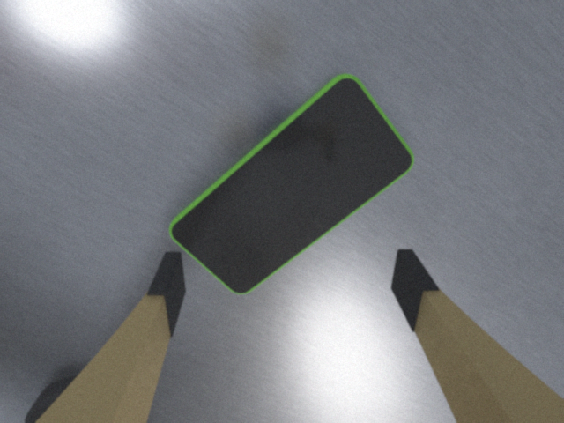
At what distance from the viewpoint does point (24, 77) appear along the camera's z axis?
212 mm

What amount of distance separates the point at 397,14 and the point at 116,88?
0.16 metres

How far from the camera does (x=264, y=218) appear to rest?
9.54 inches

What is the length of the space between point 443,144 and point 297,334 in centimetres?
17.5

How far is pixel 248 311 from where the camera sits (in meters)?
0.28

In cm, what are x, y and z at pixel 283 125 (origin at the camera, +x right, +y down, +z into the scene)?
(0.1, -5.1, 22.0)

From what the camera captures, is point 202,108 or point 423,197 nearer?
point 202,108

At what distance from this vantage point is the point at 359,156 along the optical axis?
8.97 inches

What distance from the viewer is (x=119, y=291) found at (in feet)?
0.89

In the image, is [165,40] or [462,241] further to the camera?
[462,241]

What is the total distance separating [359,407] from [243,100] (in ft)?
0.90

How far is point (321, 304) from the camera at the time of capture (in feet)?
0.92

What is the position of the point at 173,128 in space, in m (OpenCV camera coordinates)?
(-0.066, -0.050, 0.226)

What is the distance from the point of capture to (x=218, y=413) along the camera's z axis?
32.5 centimetres

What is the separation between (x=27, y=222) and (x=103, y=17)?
0.464 feet

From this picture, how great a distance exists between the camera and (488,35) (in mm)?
210

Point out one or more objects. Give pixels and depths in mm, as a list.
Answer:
- phone (294, 186): 234 mm
